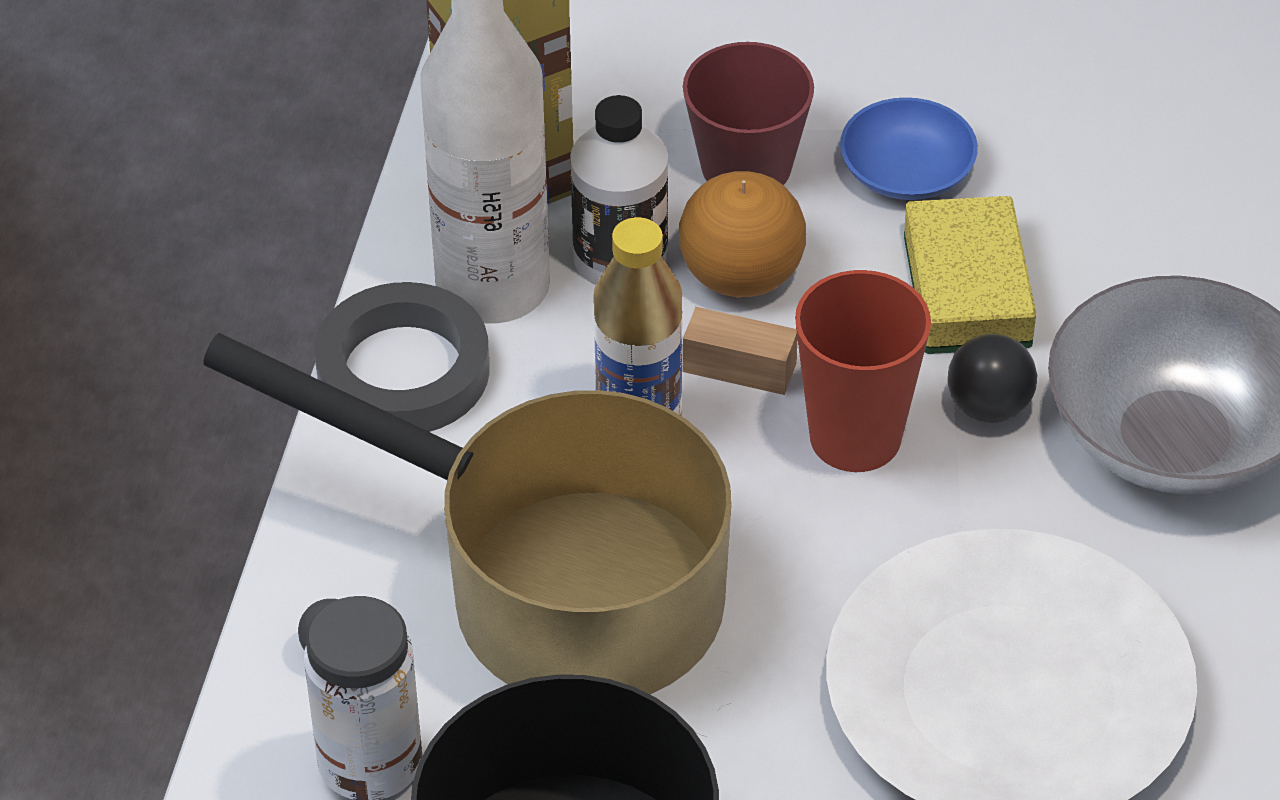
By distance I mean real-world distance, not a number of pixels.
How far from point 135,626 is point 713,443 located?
108.5cm

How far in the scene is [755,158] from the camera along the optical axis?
2.29 m

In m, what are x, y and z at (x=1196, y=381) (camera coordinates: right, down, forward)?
(0.357, -0.012, 2.208)

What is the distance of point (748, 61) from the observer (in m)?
2.33

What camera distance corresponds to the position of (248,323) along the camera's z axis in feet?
11.06

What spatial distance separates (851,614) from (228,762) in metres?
0.38

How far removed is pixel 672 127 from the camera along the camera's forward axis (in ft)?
7.78

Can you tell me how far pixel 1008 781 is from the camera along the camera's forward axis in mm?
2005

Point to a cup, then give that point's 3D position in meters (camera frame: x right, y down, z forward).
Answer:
(748, 108), at (0.074, -0.199, 2.349)

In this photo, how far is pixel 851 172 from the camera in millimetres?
2314

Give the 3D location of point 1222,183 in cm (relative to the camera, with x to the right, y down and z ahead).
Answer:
(39.5, -14.7, 233.4)

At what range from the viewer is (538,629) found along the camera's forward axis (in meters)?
2.00

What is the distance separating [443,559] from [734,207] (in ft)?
0.99

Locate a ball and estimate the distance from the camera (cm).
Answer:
[992, 378], 215.3 cm

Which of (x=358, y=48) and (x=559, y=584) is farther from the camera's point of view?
(x=358, y=48)

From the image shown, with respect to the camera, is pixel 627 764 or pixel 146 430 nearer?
pixel 627 764

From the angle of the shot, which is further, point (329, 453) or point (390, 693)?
point (329, 453)

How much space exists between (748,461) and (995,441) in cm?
15.8

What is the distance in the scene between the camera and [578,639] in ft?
6.55
